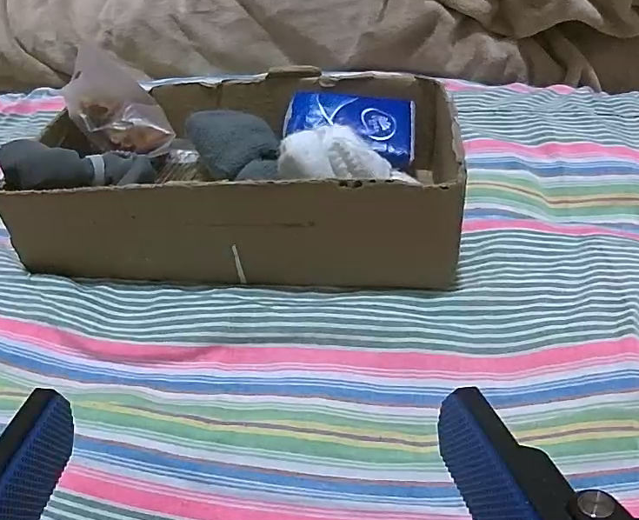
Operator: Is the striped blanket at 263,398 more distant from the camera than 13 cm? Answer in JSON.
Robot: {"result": true}
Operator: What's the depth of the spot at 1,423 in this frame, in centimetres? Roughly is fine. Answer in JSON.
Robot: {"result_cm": 22}
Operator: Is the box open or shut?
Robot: Open at the top
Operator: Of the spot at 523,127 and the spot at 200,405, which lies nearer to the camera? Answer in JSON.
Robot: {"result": "spot at 200,405"}
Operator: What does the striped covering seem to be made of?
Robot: It seems to be made of woven fabric.
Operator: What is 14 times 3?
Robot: 14 times 3 is 42.
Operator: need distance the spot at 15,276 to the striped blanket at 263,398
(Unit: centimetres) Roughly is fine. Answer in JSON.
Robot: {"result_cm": 18}
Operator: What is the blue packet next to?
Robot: A white, soft-looking bundle
